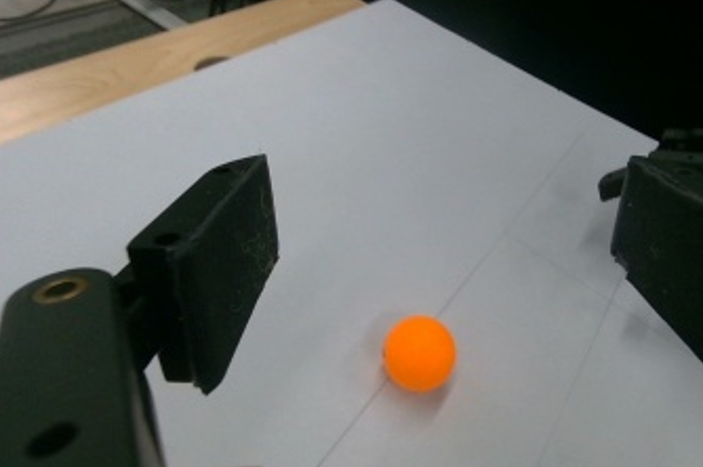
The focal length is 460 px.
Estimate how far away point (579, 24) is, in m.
1.051
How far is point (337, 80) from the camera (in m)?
0.448
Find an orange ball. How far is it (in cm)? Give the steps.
Pixel: (417, 348)
Endpoints: (419, 316), (419, 390)
Size in pixels = 390 − 316 = 74 px
Real size ≈ 3.8 cm
Depth = focal length × real size ÷ size in pixels = 460 × 3.8 ÷ 74 = 23.6 cm
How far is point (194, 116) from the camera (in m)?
0.369
